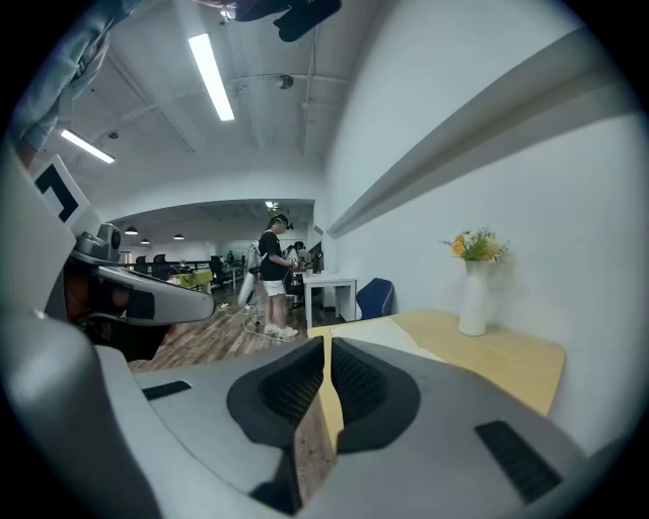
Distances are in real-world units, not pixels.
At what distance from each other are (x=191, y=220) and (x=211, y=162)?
8.469ft

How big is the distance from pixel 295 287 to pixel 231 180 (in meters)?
2.466

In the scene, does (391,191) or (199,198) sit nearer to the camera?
(391,191)

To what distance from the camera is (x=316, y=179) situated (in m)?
2.872

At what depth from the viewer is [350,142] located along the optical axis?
4.517 ft

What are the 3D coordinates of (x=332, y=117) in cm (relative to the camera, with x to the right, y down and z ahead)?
(6.7, -222.6, 190.4)

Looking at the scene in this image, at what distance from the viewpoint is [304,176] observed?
9.268ft

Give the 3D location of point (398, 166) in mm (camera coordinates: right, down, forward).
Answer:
(400, -520, 750)

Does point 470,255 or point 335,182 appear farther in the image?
point 335,182

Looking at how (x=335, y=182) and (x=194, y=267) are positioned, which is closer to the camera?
(x=335, y=182)

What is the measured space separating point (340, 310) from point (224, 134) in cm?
400.1

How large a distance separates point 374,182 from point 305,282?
1.209 meters

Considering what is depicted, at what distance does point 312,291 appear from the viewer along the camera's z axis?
2.803 metres

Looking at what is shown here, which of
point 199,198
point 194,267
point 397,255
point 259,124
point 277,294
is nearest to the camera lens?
point 397,255

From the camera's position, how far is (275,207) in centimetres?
438.8

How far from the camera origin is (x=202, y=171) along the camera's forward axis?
7.825 feet

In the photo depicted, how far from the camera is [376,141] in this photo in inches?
34.84

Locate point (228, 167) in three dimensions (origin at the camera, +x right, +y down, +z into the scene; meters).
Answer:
(-2.002, -1.819, 2.499)

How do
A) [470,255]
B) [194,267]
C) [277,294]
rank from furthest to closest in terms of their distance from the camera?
[194,267]
[277,294]
[470,255]

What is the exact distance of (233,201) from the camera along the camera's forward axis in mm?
2632

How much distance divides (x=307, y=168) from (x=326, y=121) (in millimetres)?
1014

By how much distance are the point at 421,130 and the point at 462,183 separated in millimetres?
302

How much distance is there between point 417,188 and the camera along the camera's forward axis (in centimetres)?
78.8
